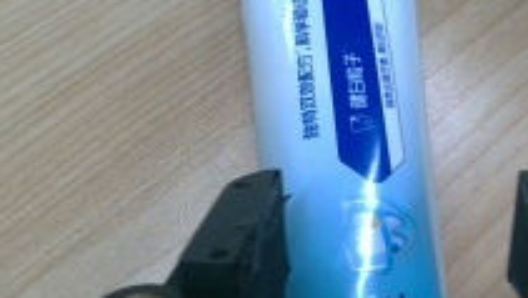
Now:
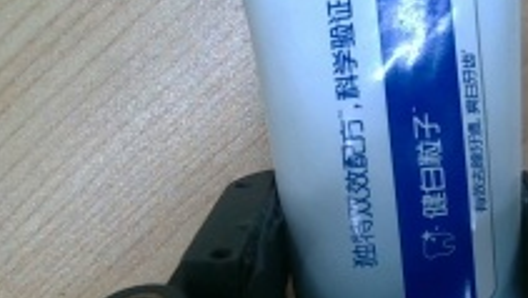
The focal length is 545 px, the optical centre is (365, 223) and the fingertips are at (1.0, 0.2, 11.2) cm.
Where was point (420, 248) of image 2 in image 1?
[349, 126]
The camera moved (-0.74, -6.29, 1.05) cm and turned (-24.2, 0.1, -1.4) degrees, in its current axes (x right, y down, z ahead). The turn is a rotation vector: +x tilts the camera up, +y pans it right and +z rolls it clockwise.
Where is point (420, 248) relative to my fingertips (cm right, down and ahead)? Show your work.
Same point in image 1: (349, 126)
Lens distortion: small
With the camera's turn undone = (349, 126) rotated by (24.2, -0.1, 1.4) degrees = (351, -149)
Parallax in y = -149 - 248 = -397 px
Pixels from centre = -149 - 223 = -372 px
Depth = (focal length * move down - pixels from centre * move ahead) / parallax = (545 * (-6.29) - (-372) * 1.05) / (-397) = (-3428.05 - (-390.6)) / (-397) = -3037.45 / (-397) = 7.7 cm
Right of the camera = (x - centre x) * depth / focal length = (420 - 365) * 7.7 / 545 = 0.8 cm
Down from the camera = (y - centre y) * depth / focal length = (248 - 223) * 7.7 / 545 = 0.4 cm
From the fingertips = (right, down, depth) - fingertips = (0.8, 0.4, 7.7) - (1.0, 0.2, 11.2) = (-0.2, 0.2, -3.5) cm
Between the fingers? maybe
